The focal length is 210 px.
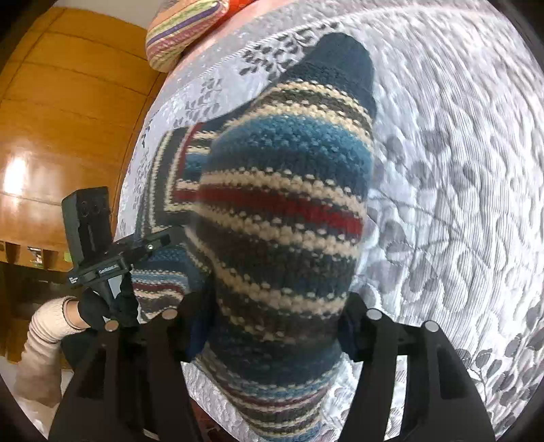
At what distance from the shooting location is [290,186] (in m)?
0.08

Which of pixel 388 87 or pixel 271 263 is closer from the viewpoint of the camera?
pixel 271 263

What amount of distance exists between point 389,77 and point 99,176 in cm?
195.7

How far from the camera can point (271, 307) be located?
78 millimetres

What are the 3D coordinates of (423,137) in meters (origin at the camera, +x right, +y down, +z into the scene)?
(0.122, -0.069, 0.127)

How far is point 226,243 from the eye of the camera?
92 mm

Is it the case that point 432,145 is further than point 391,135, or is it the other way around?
point 391,135

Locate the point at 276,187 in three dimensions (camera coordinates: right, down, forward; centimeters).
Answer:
(0.1, -1.3, 7.8)

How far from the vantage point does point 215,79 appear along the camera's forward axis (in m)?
0.34

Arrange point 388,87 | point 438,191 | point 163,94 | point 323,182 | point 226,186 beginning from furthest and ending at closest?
1. point 163,94
2. point 388,87
3. point 438,191
4. point 226,186
5. point 323,182

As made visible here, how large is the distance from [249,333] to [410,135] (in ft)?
0.59

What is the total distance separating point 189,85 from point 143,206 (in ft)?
1.44

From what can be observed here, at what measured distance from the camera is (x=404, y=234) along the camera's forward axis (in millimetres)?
136

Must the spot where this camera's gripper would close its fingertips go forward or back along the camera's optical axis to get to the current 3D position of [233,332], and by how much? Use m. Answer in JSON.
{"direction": "back", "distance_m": 0.043}

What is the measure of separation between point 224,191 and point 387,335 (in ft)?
0.31

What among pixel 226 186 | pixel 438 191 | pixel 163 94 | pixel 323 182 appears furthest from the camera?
pixel 163 94

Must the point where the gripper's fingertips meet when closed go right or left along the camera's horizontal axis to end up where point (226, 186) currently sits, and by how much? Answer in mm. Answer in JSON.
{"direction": "left", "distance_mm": 23}

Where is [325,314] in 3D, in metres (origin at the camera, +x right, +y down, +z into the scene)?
(0.022, 0.038, 0.079)

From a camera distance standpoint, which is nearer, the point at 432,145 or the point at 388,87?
the point at 432,145

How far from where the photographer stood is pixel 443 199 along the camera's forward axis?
4.57 inches

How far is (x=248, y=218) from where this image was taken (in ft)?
0.28

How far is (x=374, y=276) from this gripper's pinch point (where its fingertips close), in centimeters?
8.0

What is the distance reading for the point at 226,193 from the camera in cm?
9.5

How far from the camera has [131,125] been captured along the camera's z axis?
137.6 centimetres

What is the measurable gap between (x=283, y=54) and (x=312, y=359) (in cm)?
34.4

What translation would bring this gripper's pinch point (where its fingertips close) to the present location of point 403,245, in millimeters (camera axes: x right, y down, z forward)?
(97, -20, 7)
